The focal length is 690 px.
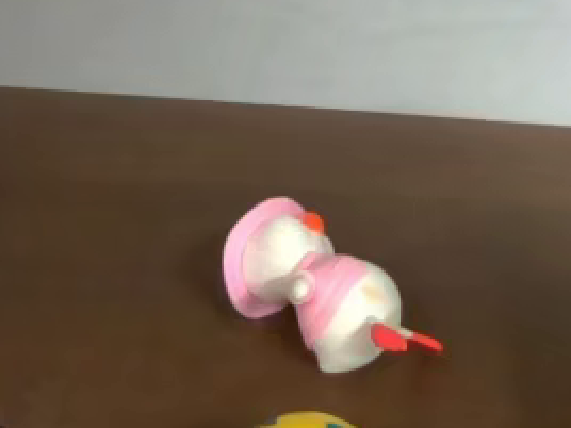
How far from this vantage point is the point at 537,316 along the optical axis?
0.382 metres

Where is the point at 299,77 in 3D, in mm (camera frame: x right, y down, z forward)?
(13, -119, 607)

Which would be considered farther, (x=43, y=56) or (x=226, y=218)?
(x=43, y=56)

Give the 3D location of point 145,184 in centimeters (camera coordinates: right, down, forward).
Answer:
(-9.6, -2.1, 49.7)

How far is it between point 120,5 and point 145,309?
1.032ft

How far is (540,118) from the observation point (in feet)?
1.980

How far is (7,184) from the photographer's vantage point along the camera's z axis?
493 mm

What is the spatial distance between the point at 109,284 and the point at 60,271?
0.032 metres

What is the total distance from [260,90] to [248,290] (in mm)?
294

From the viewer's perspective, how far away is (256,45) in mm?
597

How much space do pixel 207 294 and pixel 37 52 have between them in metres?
0.338

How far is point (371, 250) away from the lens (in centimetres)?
43.3

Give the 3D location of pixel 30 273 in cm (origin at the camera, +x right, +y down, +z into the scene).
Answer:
(-14.4, 3.4, 40.9)

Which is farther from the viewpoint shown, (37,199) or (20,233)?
(37,199)

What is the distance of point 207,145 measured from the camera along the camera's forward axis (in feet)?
1.810

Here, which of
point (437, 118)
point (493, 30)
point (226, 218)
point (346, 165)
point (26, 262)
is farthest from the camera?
point (437, 118)

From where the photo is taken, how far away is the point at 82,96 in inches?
24.64

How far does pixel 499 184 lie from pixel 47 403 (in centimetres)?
34.4

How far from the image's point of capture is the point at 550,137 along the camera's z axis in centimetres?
58.3

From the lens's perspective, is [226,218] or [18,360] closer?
[18,360]

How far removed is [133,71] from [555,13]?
0.364 meters

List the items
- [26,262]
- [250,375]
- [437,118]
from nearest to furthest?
[250,375] → [26,262] → [437,118]

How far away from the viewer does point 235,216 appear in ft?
1.522
